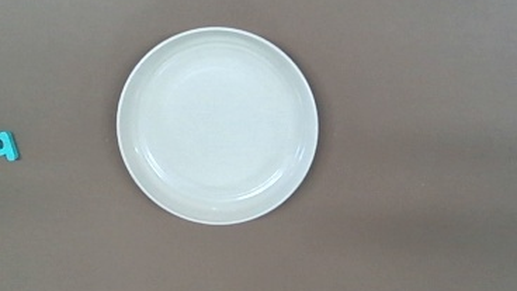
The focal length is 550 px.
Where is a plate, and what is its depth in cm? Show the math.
Pixel: (217, 118)
Edges: (117, 125), (316, 125)
Apparent span = 316 − 117 = 199 px
True span ≈ 19.8 cm
Distance from the camera = focal length × true span / apparent span = 550 × 19.8 / 199 = 54.7 cm
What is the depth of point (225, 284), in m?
0.606
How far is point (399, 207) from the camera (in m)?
0.577
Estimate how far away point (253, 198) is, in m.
0.570
